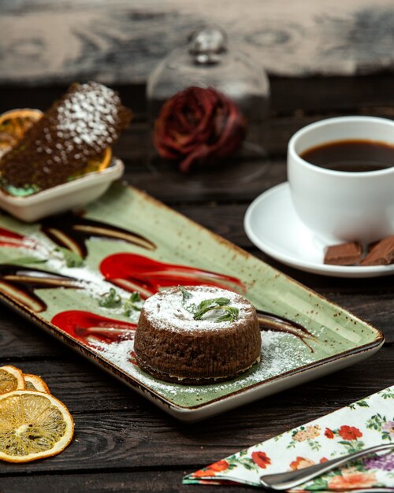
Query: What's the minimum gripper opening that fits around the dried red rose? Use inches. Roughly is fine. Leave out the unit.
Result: 3
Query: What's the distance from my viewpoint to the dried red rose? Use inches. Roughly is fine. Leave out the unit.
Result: 42
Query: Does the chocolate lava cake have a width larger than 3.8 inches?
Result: no
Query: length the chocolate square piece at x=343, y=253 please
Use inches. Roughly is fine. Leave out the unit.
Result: 1
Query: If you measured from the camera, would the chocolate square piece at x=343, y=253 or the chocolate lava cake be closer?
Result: chocolate lava cake
